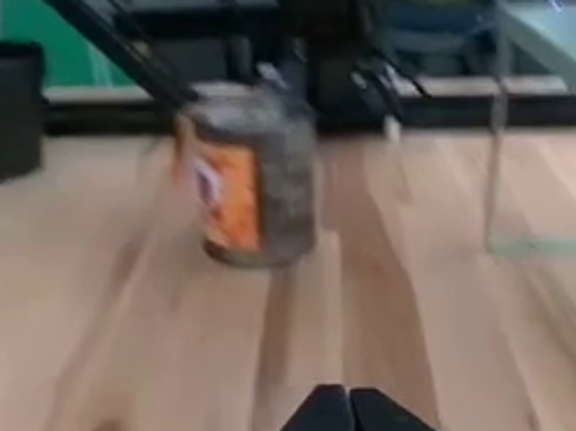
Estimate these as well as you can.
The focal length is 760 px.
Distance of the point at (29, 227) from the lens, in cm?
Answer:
Approx. 55.6 cm.
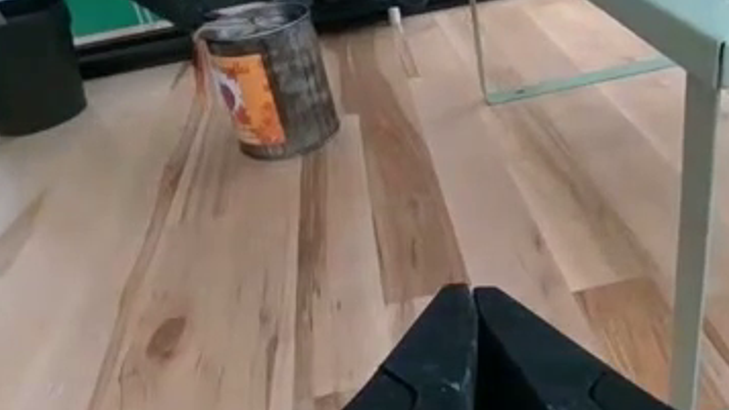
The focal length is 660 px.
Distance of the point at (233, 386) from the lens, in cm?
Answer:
Approx. 30.4 cm.
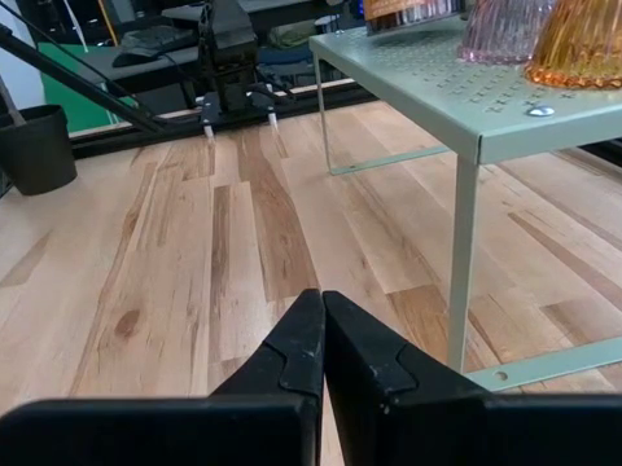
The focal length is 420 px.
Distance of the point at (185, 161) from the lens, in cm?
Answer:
Approx. 60.8 cm.
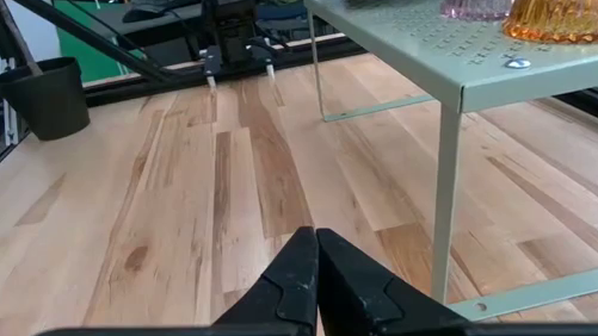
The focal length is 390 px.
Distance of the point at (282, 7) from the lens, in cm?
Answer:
Approx. 329.4 cm.
